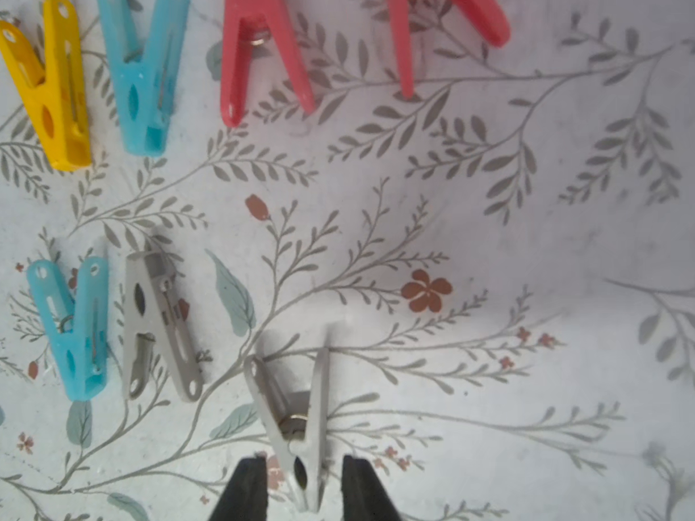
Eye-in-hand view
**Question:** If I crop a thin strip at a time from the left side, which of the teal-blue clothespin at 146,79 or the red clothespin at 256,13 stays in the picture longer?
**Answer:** the red clothespin

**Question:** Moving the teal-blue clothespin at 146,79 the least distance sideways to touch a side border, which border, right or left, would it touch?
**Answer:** left

